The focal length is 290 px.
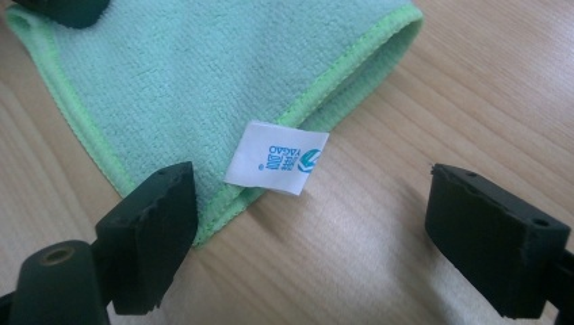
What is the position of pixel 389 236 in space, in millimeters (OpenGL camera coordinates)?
(36, -25, -101)

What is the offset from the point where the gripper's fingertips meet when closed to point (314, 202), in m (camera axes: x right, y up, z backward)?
(0.001, -0.006, 0.007)

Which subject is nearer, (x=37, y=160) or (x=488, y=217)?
(x=488, y=217)

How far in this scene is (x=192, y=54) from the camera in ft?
0.350

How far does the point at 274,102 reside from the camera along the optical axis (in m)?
0.096

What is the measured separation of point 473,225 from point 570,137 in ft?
0.275

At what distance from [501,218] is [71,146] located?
5.62 inches

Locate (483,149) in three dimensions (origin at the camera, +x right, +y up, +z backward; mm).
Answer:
(77, 5, -114)

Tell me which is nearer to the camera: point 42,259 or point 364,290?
point 42,259

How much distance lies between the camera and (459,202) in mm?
76

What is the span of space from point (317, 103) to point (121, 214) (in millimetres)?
62

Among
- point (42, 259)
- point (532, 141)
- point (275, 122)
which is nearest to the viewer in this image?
point (42, 259)

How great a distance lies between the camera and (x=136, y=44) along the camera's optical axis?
115mm

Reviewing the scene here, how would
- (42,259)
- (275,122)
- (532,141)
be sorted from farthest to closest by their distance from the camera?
(532,141) > (275,122) > (42,259)

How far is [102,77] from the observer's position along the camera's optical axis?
11.7 centimetres

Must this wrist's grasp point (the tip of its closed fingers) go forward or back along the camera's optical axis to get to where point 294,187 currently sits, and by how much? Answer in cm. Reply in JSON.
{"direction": "back", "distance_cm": 2.6}

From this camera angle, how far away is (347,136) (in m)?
0.116

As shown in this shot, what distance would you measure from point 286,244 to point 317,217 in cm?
1.4

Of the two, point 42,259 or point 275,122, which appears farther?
point 275,122

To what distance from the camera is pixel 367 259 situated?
0.321 feet

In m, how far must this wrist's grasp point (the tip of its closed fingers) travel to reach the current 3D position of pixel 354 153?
0.021

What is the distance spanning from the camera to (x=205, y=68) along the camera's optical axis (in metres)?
0.104

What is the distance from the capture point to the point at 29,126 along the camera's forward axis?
11.9 cm

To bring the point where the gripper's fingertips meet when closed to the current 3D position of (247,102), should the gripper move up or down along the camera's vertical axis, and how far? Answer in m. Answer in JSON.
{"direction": "up", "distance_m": 0.029}

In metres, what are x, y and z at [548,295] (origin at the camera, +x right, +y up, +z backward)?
(0.054, -0.027, -0.060)

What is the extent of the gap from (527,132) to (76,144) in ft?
0.589

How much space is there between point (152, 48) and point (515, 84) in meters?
0.152
